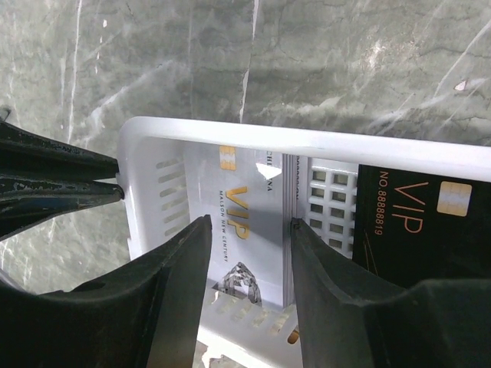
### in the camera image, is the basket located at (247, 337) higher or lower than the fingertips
Lower.

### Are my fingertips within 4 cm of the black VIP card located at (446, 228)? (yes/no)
No.

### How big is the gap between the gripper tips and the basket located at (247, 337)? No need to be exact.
Roughly 5 cm.

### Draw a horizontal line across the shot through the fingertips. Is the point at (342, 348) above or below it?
Below.

